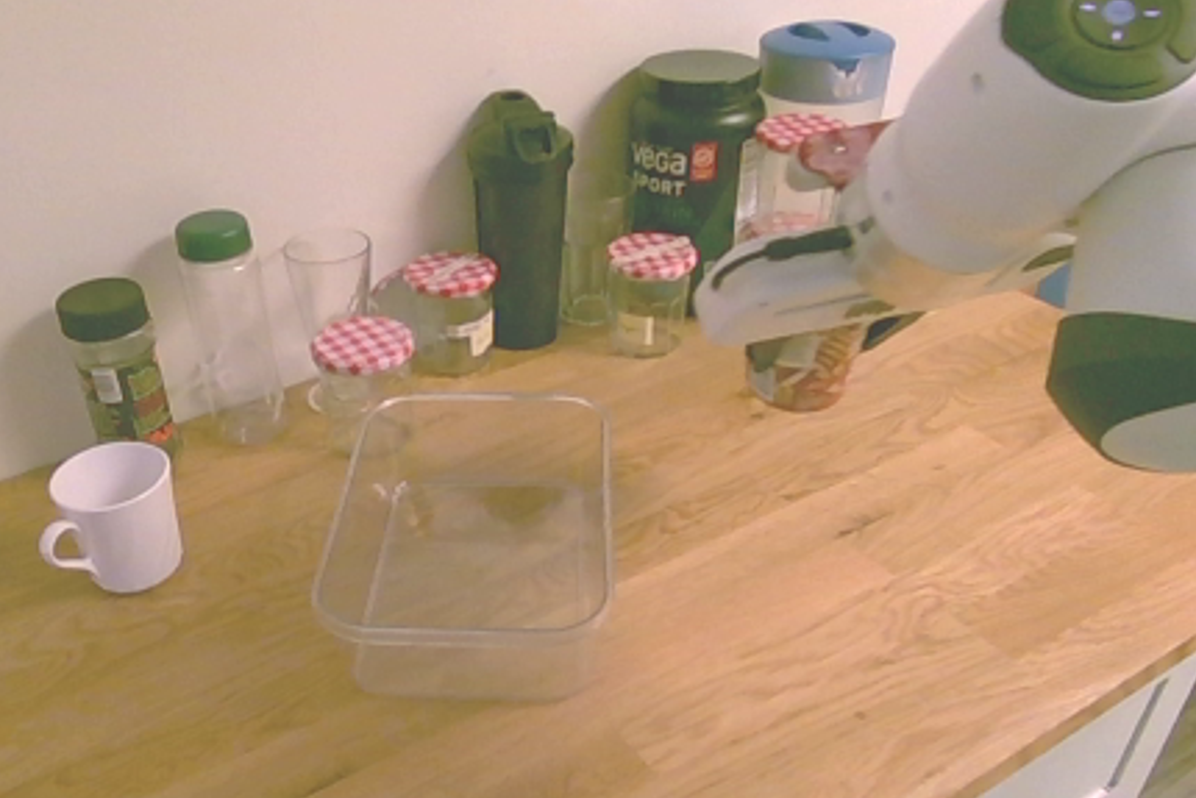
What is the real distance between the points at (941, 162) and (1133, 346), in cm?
10.2
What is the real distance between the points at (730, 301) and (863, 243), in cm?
7.1
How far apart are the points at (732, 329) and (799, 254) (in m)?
0.055
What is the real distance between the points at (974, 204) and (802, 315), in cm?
14.0
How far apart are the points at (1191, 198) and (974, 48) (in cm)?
10.1
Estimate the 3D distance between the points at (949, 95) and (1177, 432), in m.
0.154
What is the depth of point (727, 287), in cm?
55.3
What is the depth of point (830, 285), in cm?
54.8
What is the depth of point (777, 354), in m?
0.661
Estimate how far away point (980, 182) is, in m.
0.432
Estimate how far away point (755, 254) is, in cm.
53.1
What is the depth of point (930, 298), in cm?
52.2
